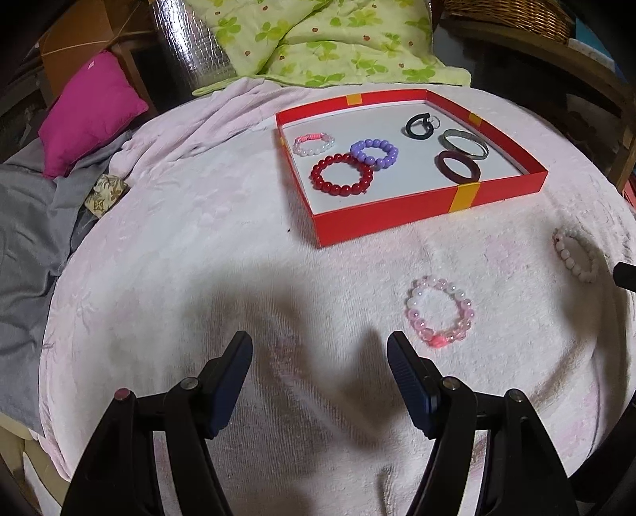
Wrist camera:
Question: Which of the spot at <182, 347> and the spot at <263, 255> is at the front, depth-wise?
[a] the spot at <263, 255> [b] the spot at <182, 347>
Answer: [b] the spot at <182, 347>

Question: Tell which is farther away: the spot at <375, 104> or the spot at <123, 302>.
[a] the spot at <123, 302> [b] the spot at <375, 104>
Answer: [b] the spot at <375, 104>

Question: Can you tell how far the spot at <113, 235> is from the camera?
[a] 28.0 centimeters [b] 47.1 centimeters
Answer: [a] 28.0 centimeters

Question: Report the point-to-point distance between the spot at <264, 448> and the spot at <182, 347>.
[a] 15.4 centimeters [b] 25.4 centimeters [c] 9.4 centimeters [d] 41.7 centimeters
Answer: [c] 9.4 centimeters

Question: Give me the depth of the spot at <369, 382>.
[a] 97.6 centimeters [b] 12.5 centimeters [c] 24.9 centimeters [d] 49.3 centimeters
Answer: [b] 12.5 centimeters

